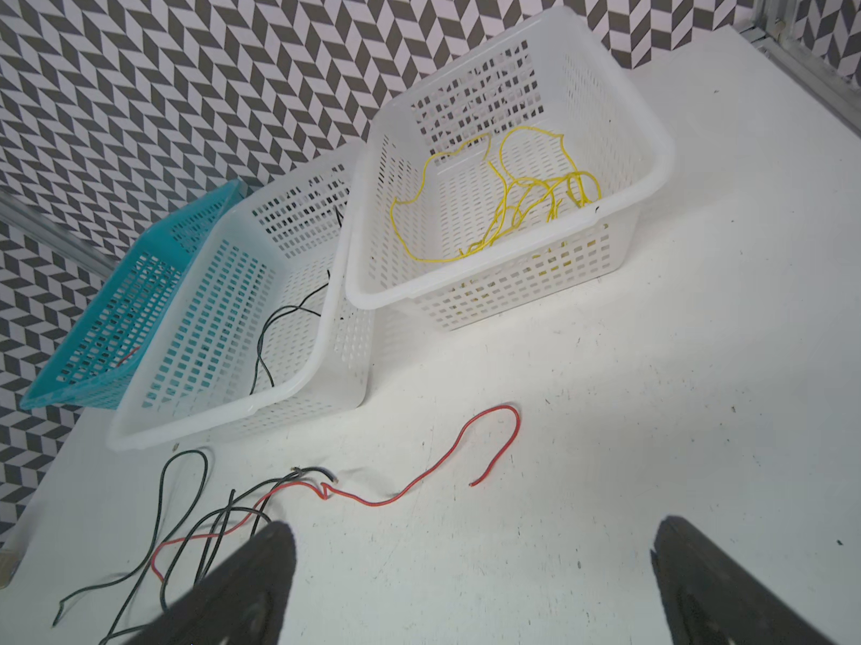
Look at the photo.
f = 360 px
[request] In terms of width, is the white basket at (541, 77) larger than 51 centimeters?
[reply] No
[request] Work out the camera-relative left/right, up/down and forward/back move that takes the white basket at (541, 77) to the spot where the blue basket at (132, 305) is.
[reply] Left 68.5 centimeters, down 25.2 centimeters, forward 19.7 centimeters
